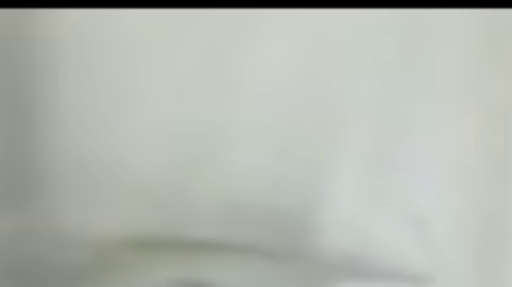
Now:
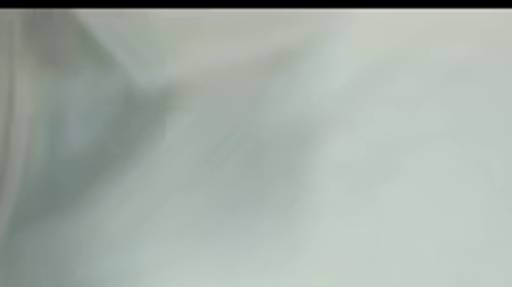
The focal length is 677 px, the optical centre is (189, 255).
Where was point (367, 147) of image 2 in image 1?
out of view
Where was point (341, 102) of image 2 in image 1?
out of view
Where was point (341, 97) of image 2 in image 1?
out of view
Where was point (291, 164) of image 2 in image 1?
out of view
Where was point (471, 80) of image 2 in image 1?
out of view
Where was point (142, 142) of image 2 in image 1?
out of view
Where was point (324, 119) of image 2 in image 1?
out of view
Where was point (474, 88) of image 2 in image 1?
out of view
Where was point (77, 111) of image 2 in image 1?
out of view
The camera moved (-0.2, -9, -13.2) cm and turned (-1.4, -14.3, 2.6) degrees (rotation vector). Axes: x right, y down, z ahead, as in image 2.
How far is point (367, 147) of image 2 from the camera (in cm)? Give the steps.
In image 1: out of view, so can't triangulate
Depth: about 29.2 cm
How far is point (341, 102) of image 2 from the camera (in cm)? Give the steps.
In image 1: out of view, so can't triangulate
Depth: about 27.9 cm
